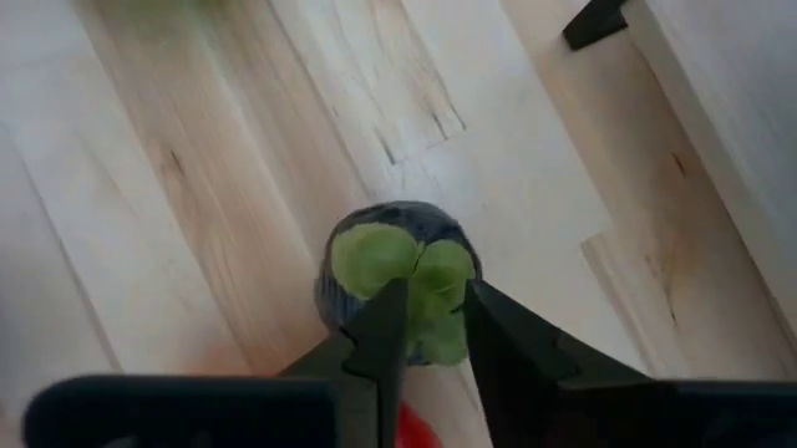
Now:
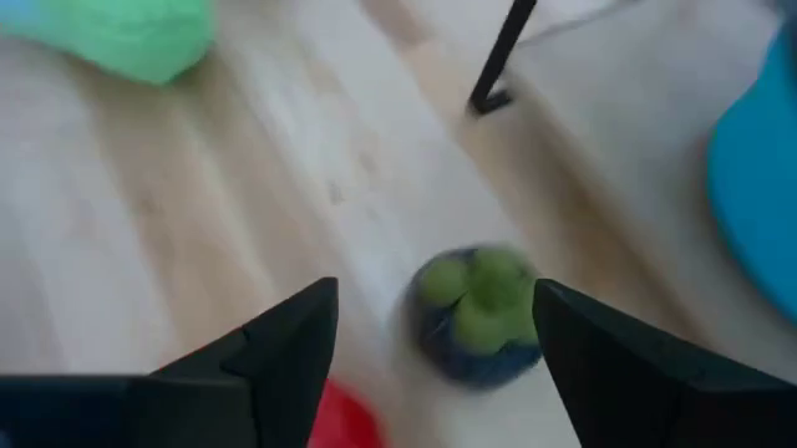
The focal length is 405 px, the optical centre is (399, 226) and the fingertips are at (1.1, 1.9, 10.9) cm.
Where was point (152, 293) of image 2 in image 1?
[188, 263]
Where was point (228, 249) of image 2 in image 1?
[267, 217]
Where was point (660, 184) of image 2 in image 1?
out of view
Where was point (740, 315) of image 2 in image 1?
out of view
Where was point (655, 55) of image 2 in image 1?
out of view
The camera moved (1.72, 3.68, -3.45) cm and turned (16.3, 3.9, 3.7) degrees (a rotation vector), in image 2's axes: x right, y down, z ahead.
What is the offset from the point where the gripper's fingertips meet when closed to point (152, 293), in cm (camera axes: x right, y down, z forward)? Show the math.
Match in image 1: (188, 263)
Lens distortion: small
Corrected for the turn = (188, 263) rotated by (-16.3, -3.9, -3.7) degrees = (140, 407)
Disparity in y = 407 - 293 = 114 px
Pixels from centre = 407 - 226 = 181 px
Depth = (focal length * move down - pixels from centre * move ahead) / disparity = (405 * 3.68 - 181 * (-3.45)) / 114 = (1490.4 - (-624.45)) / 114 = 2114.85 / 114 = 18.6 cm
Right of the camera = (x - centre x) * depth / focal length = (152 - 399) * 18.6 / 405 = -11.3 cm
Down from the camera = (y - centre y) * depth / focal length = (293 - 226) * 18.6 / 405 = 3.1 cm
Offset = (right, down, depth) - fingertips = (-11.3, 3.1, 18.6) - (1.1, 1.9, 10.9) = (-12.4, 1.2, 7.7) cm
Between the fingers? no
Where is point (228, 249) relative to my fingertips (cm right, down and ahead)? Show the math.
Match in image 1: (267, 217)
Lens distortion: small
Corrected for the turn = (267, 217) rotated by (-16.3, -3.9, -3.7) degrees = (233, 346)
Disparity in y = 346 - 249 = 97 px
Pixels from centre = 346 - 226 = 120 px
Depth = (focal length * move down - pixels from centre * move ahead) / disparity = (405 * 3.68 - 120 * (-3.45)) / 97 = (1490.4 - (-414)) / 97 = 1904.4 / 97 = 19.6 cm
Right of the camera = (x - centre x) * depth / focal length = (228 - 399) * 19.6 / 405 = -8.3 cm
Down from the camera = (y - centre y) * depth / focal length = (249 - 226) * 19.6 / 405 = 1.1 cm
Offset = (right, down, depth) - fingertips = (-8.3, 1.1, 19.6) - (1.1, 1.9, 10.9) = (-9.4, -0.8, 8.7) cm
Between the fingers? no
